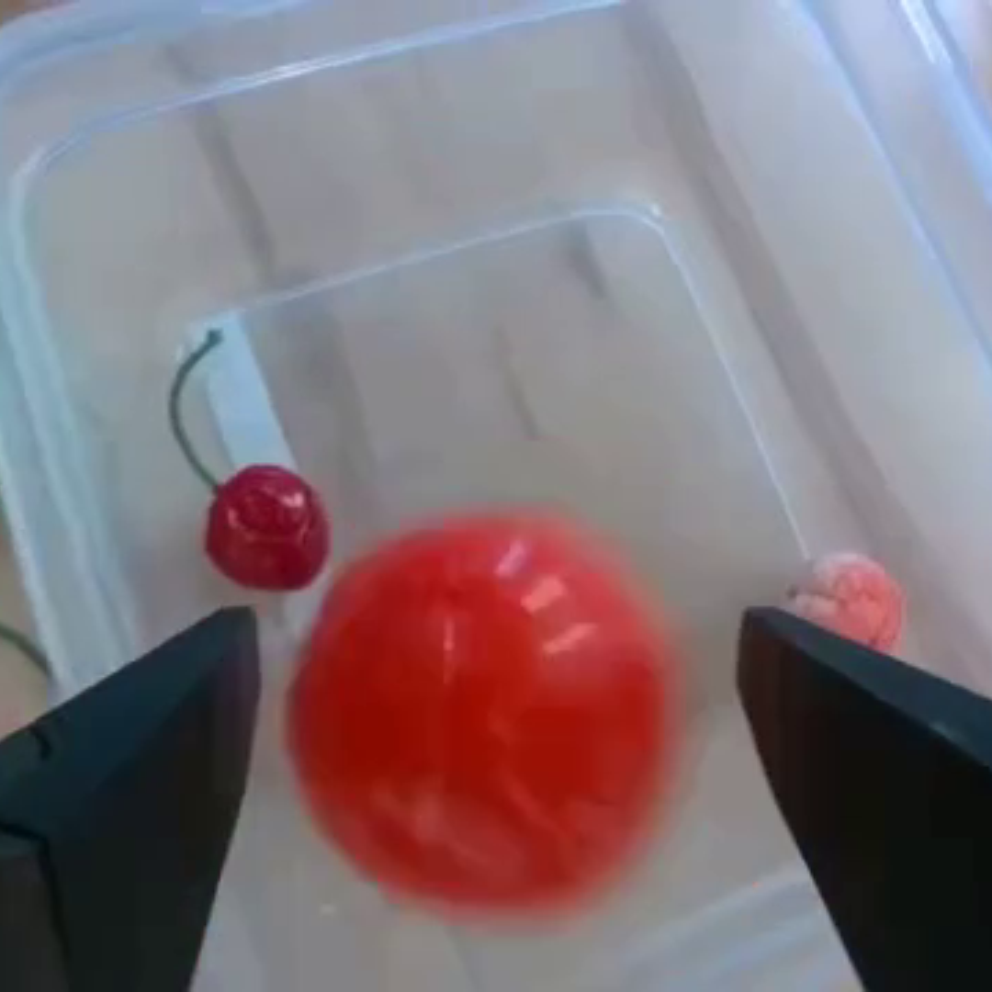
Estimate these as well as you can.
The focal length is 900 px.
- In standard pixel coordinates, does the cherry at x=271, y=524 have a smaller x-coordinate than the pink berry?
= yes
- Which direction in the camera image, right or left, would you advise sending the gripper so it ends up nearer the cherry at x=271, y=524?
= left
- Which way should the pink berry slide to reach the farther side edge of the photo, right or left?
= left
